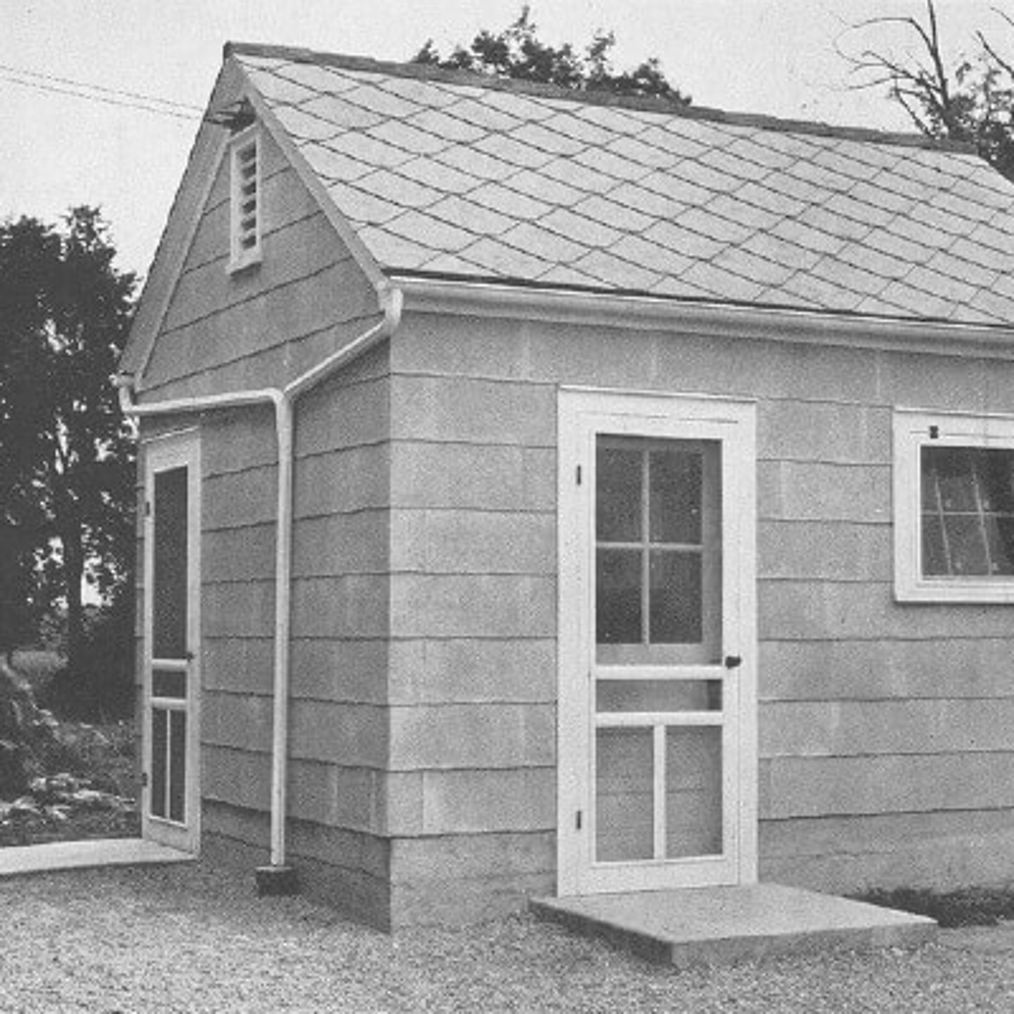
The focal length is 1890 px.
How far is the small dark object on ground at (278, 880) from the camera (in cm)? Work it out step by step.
Opposite edges: (254, 880), (298, 880)
Actual size: about 20.7 cm
Apparent size = 298 - 254 = 44 px
Distance = focal length * actual size / apparent size = 1890 * 20.7 / 44 = 889.2 cm
